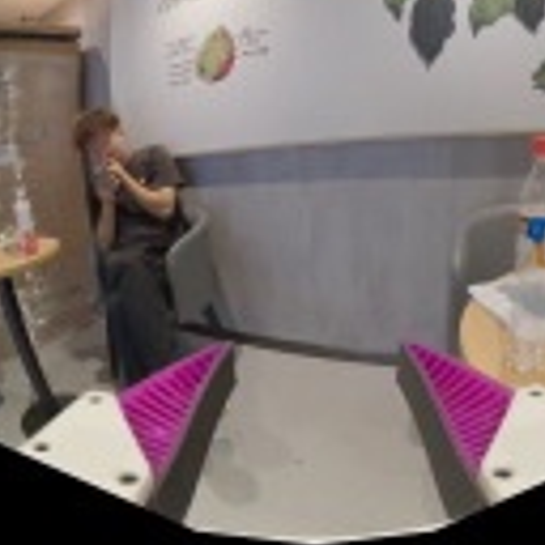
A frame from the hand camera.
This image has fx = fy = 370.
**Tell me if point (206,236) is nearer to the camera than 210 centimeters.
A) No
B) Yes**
B

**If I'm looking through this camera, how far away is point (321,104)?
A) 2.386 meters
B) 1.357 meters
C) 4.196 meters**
B

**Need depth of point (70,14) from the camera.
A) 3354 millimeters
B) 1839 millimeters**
B

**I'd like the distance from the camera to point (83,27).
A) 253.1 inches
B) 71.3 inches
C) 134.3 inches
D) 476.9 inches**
B

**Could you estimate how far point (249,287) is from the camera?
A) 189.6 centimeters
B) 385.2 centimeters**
A

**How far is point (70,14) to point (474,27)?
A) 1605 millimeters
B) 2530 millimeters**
B

